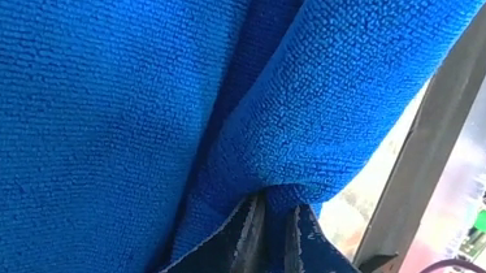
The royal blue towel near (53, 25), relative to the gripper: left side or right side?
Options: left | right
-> left
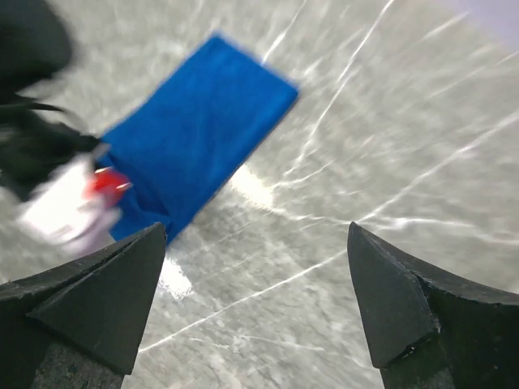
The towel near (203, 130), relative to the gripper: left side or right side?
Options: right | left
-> left
